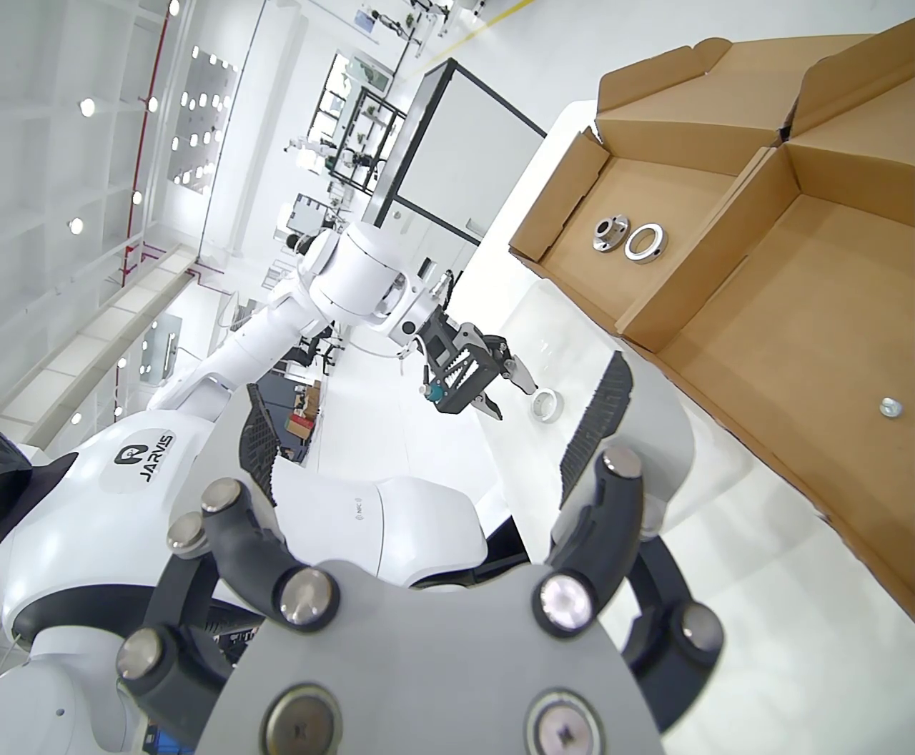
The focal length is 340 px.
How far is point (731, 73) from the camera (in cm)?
44.8
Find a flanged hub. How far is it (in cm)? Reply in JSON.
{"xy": [610, 232], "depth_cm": 47.4}
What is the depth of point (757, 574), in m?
0.247
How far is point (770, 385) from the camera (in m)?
0.275
